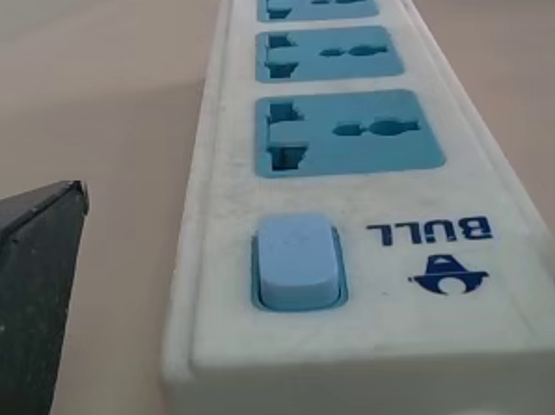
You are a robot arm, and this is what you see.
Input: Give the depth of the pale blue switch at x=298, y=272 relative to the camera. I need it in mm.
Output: 96
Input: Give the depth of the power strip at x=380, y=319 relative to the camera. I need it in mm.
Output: 91
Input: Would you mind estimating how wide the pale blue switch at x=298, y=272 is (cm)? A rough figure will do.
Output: 1
